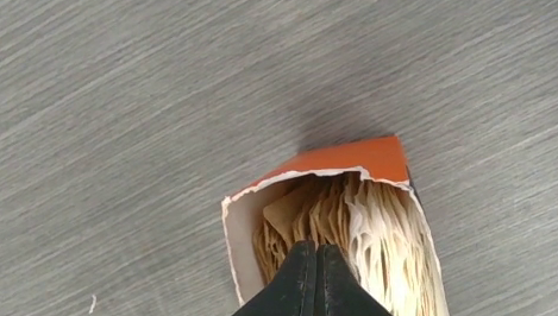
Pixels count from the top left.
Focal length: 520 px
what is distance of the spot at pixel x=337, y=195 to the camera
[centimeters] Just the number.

16.4

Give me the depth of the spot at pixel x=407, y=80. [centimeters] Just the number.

25.8

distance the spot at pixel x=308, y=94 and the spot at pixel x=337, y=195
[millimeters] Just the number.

112

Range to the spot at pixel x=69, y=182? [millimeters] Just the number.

295

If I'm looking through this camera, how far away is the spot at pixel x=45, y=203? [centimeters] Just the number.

29.8

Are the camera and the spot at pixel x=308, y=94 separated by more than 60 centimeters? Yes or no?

No.

